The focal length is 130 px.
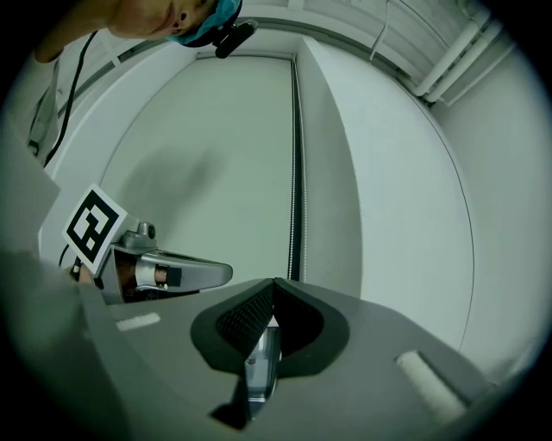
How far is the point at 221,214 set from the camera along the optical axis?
0.988 ft

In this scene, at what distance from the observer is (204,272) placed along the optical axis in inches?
4.83

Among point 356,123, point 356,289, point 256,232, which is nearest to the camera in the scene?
point 356,289

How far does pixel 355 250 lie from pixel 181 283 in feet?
0.63

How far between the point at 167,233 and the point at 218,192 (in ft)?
0.55

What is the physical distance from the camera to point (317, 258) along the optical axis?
0.784 ft

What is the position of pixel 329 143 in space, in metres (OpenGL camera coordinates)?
(0.098, 0.143, -0.219)

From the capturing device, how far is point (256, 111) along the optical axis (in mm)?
393

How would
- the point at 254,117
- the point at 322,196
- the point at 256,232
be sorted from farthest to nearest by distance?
1. the point at 254,117
2. the point at 256,232
3. the point at 322,196

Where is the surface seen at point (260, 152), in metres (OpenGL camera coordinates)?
(-0.048, 0.191, -0.355)

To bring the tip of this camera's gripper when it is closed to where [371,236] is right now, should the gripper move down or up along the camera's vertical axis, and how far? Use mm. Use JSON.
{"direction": "up", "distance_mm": 33}

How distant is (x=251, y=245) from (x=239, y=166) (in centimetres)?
21.4

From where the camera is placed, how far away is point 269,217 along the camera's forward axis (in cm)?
31.9

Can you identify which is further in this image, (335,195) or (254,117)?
(254,117)

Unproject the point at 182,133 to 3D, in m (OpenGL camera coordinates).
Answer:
(-0.317, 0.285, -0.332)

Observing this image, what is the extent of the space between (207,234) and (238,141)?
0.28 meters

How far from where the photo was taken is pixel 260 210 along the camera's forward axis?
31.9 cm

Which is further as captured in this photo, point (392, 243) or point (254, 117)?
point (254, 117)

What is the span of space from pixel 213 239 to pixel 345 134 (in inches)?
13.04

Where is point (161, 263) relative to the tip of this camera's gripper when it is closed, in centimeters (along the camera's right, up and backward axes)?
(-10.4, 0.9, 1.0)

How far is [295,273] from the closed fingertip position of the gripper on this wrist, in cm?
22.1

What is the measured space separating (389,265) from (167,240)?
426 mm

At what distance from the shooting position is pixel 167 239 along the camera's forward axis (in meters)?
0.27

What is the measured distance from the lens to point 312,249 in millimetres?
270

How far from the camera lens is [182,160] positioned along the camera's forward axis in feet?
1.02

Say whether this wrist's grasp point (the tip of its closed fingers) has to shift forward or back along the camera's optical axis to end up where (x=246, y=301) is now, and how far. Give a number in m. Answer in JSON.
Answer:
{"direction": "back", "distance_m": 0.038}

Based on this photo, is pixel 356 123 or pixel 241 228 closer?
pixel 356 123
